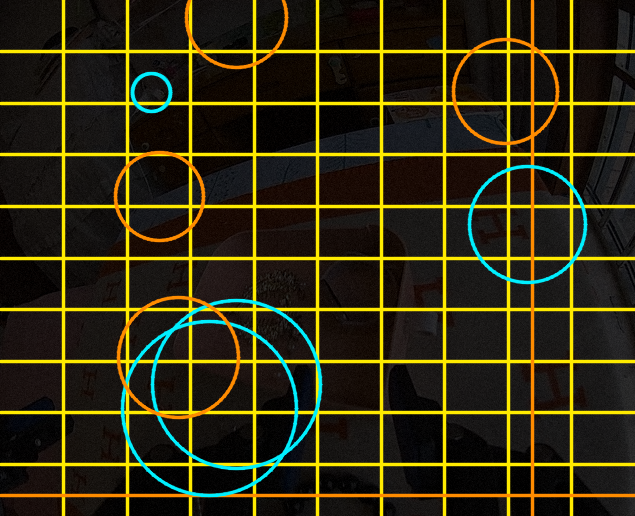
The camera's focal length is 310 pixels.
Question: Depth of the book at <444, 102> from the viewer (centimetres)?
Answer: Around 57.8 centimeters.

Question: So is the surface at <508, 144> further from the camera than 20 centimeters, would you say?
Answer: Yes.

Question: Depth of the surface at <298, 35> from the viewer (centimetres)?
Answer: Around 81.2 centimeters.

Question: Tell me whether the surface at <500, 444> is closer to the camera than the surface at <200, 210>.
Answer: Yes.

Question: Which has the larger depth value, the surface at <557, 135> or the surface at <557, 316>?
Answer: The surface at <557, 135>.

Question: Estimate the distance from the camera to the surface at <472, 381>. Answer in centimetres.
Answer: Around 17.4 centimeters.

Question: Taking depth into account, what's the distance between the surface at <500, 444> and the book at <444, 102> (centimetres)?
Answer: Around 66.2 centimeters.

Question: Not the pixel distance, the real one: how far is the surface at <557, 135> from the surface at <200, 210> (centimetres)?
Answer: Around 77.7 centimeters.

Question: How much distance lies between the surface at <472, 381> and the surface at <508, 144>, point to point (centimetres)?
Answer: Around 28.4 centimeters.

